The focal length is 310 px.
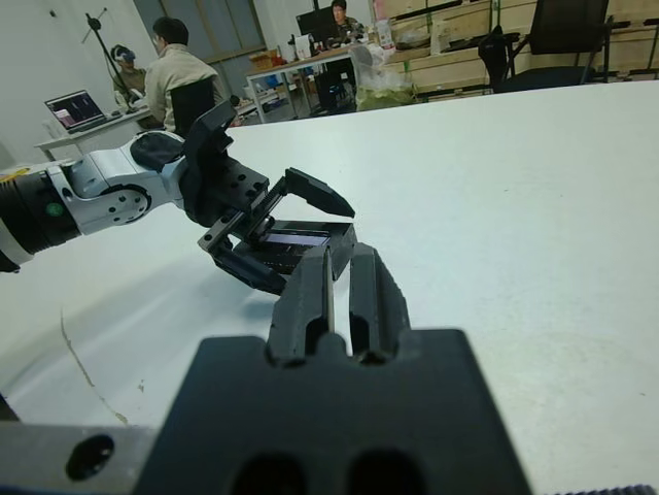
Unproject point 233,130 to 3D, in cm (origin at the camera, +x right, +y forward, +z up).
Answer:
(-33.3, 95.1, 41.7)

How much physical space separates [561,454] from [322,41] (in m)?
4.047

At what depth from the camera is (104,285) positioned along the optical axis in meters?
0.349

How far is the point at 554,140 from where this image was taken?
15.31 inches

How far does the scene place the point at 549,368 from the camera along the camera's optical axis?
16.7 cm

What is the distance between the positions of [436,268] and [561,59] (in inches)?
102.83

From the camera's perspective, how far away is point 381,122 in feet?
2.112

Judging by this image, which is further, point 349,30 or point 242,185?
point 349,30

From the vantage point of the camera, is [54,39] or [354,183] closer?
[354,183]

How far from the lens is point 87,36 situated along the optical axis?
3.064 metres

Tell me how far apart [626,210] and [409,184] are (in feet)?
0.692

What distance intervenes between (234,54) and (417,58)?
10.673ft

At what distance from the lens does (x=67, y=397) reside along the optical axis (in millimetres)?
224

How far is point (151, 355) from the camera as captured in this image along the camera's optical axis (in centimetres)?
24.2

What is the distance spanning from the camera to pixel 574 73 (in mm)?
1762

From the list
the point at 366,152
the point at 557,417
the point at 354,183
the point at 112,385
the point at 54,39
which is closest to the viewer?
the point at 557,417

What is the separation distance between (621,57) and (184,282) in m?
2.898

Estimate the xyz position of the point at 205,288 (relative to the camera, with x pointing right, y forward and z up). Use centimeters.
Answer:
(-13.3, 30.1, -2.3)

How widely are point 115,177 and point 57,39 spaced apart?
4275 mm

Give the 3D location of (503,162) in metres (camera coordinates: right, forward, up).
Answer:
(0.200, 0.376, 0.126)

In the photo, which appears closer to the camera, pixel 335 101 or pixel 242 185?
pixel 242 185

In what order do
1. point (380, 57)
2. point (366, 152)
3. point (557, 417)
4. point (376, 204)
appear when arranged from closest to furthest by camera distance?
point (557, 417) → point (376, 204) → point (366, 152) → point (380, 57)

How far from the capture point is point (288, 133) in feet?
2.451
